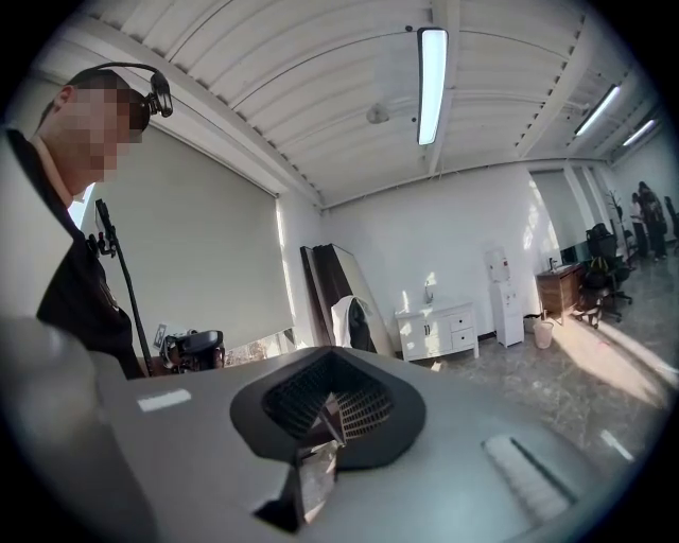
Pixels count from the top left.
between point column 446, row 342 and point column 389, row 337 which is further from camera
I'd go with point column 389, row 337.
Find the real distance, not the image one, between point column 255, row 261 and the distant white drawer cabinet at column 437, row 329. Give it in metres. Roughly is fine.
Roughly 2.2 m in a straight line.
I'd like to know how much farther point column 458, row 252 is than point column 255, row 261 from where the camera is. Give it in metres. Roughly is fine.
My estimate is 0.7 m.
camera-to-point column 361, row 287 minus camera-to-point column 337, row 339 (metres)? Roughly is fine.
By about 1.1 m.
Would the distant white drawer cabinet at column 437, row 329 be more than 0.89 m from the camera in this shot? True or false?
true
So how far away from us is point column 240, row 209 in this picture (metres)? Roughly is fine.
It's about 1.4 m away.
